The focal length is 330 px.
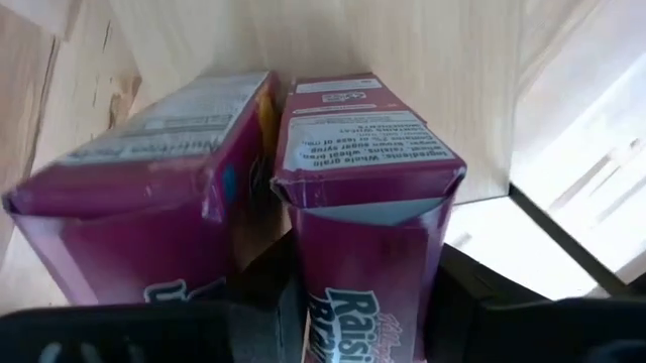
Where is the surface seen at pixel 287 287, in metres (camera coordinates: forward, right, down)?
(0.065, -0.008, 0.021)

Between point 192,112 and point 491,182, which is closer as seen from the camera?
point 192,112

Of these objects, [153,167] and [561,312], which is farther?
[153,167]

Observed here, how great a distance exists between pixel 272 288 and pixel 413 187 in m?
0.034

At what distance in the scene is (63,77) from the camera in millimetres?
206

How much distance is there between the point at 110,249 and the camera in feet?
0.206

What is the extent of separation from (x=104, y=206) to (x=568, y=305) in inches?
2.94

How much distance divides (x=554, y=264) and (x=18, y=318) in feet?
1.204

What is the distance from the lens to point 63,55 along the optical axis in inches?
7.88

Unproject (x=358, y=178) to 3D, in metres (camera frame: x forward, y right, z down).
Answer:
(0.061, 0.005, 0.000)

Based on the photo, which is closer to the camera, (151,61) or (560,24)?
(151,61)

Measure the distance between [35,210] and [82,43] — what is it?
0.191 m

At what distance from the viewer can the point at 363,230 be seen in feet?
0.211

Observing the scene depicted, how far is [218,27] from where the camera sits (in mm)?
160

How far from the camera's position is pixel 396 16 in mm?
161

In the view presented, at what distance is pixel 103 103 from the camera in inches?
8.44

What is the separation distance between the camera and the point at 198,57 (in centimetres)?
16.6

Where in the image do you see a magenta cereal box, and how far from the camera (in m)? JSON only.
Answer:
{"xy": [363, 192], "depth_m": 0.062}
